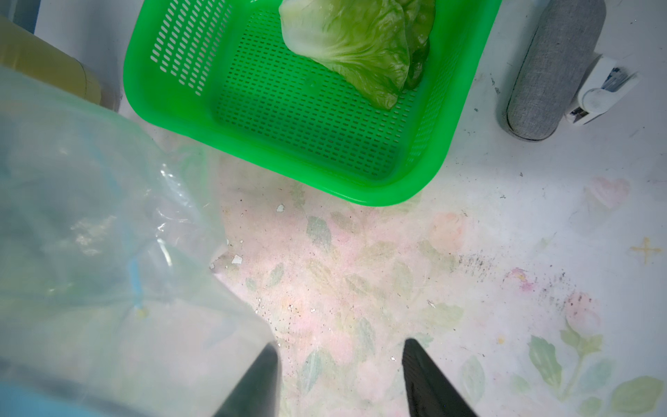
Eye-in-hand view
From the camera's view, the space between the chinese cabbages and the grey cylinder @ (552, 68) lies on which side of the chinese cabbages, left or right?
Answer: right
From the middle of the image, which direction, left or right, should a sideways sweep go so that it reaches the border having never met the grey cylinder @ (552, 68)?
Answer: left
